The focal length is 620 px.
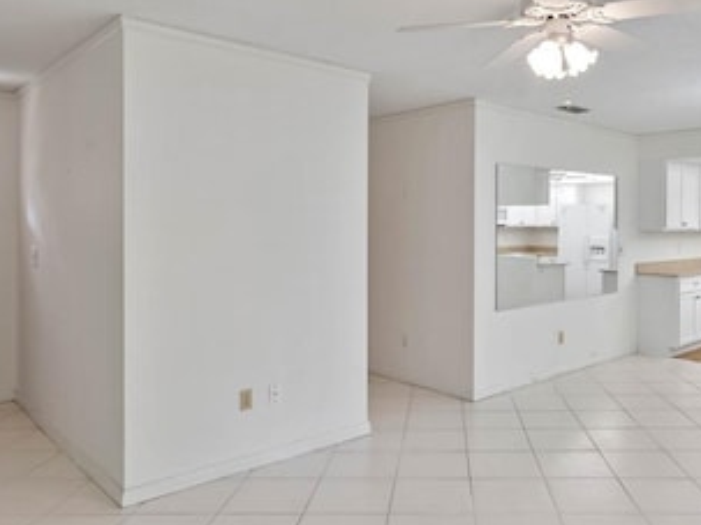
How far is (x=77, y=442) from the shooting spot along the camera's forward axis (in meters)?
4.10

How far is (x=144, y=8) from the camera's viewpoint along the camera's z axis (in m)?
3.09

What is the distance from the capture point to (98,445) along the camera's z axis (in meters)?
3.79

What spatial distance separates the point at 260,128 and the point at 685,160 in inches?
188

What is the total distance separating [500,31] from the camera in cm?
310

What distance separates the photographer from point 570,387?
17.7ft

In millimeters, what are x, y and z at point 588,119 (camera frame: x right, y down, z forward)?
(2312, -1388, 5572)

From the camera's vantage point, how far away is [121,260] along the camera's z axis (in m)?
3.42

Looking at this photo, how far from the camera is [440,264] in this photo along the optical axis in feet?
17.4

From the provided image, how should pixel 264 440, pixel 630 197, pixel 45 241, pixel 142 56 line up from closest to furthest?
pixel 142 56, pixel 264 440, pixel 45 241, pixel 630 197

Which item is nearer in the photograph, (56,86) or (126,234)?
(126,234)

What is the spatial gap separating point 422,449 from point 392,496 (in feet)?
2.27

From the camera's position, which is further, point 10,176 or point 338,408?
point 10,176

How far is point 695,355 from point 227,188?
5500mm

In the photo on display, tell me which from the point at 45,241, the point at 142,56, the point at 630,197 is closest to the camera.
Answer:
the point at 142,56

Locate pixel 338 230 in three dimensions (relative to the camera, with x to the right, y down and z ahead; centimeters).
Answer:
(-5, -23, 418)

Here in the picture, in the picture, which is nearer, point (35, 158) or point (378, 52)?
point (378, 52)

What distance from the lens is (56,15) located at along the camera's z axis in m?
3.29

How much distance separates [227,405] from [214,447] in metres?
0.23

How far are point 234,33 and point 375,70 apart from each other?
1012mm

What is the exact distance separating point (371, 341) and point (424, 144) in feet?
6.62

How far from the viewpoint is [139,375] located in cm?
349

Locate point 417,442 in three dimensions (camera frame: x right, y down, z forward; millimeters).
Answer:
(479, 1185, 4196)
